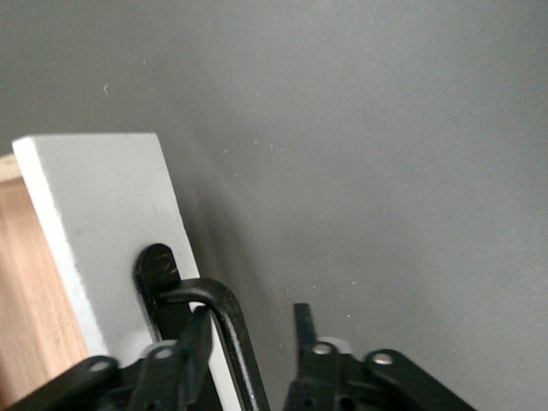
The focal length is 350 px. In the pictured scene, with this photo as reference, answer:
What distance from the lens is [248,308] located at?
0.329 meters

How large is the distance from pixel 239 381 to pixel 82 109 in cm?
28.9

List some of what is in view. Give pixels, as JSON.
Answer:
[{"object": "wire handle", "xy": [224, 329]}]

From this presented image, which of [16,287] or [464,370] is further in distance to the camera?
[464,370]

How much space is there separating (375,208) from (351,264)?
5.2 centimetres

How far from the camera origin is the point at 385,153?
0.273m

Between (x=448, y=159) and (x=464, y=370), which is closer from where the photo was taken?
(x=448, y=159)

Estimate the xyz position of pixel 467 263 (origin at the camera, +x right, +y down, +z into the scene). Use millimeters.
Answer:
(154, 46, 276)

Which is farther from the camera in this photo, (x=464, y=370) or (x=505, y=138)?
(x=464, y=370)

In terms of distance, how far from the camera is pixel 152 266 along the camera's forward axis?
161 mm

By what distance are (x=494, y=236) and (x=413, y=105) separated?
0.119m

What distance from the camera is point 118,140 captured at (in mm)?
165

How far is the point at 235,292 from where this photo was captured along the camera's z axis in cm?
32.8

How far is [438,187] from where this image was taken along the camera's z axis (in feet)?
0.883

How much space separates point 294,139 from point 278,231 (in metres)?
0.080

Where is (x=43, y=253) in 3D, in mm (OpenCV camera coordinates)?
(-137, 29, 207)

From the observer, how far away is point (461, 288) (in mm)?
281

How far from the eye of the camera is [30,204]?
0.661ft
